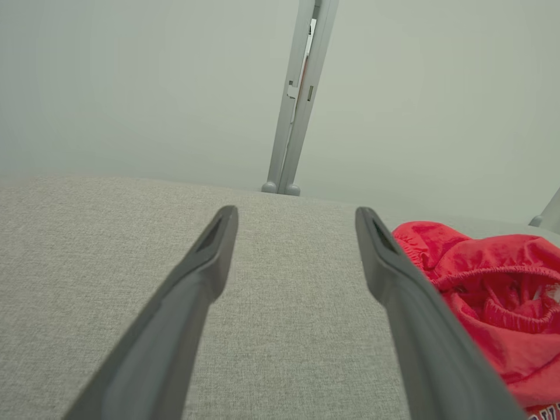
What's the 3D distance the spot at pixel (339, 279) to the garment at (514, 303)? Answer in a sentence. The distance of the spot at pixel (339, 279) from the garment at (514, 303) is about 5.9 inches.
Need to know the nearer one: the garment at (514, 303) or the spot at pixel (215, 193). Answer in a sentence. Of the two, the garment at (514, 303) and the spot at pixel (215, 193), the one nearest the camera is the garment at (514, 303).
I need to know which is nearer the camera, the spot at pixel (247, 301) or the spot at pixel (486, 135). Answer in a sentence. In the depth comparison of the spot at pixel (247, 301) and the spot at pixel (486, 135), the closer one is the spot at pixel (247, 301).
Is the spot at pixel (457, 45) less than 10 inches from the camera? No.
How much distance separates the camera from the spot at pixel (339, 279)? Answer in a sentence. The spot at pixel (339, 279) appears at a camera distance of 11.4 inches.
